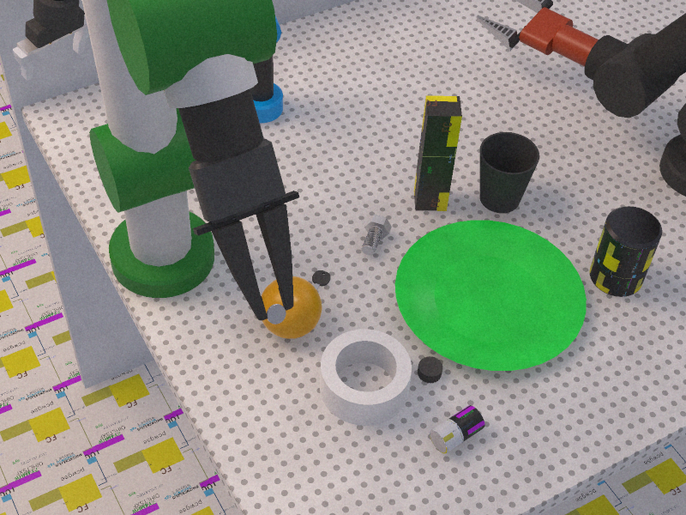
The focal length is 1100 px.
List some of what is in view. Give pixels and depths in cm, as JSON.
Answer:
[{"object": "bolt", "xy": [375, 233], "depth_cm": 153.2}, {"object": "cap", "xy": [430, 369], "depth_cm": 140.1}]

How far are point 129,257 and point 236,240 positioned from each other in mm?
503

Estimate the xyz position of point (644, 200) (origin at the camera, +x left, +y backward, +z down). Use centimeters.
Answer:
(-44.5, -162.7, -8.4)

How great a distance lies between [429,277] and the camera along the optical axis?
150.7 cm

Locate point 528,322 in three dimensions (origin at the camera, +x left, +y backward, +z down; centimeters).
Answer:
(-24.7, -146.9, 8.6)

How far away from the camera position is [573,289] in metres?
1.493

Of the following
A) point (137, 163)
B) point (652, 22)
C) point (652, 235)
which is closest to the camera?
point (137, 163)

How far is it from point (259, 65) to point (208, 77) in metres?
0.703

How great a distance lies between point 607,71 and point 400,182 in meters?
0.341

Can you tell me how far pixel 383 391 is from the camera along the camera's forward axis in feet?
4.388

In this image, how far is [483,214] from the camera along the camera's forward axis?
1.597 metres

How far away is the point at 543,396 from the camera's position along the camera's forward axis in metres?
1.399

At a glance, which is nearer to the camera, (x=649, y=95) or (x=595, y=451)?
(x=595, y=451)

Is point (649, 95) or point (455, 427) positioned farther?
point (649, 95)

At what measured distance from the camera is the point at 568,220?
1.596m

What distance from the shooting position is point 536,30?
170.4cm

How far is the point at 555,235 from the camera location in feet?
5.169

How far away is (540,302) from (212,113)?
0.684 metres
